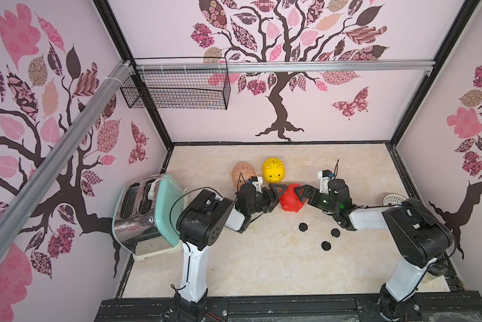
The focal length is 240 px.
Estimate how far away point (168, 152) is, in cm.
125.6
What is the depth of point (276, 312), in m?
0.761
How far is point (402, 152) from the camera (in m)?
1.238
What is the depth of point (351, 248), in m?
0.893
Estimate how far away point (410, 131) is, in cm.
116.6
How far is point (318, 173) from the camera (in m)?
0.908
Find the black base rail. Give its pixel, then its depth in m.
(337, 312), 0.764 m
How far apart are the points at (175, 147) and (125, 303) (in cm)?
70.5
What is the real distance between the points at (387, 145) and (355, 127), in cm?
20.1
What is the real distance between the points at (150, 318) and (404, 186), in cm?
110.5
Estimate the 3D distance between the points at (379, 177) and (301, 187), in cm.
44.6
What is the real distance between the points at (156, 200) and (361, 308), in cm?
74.9
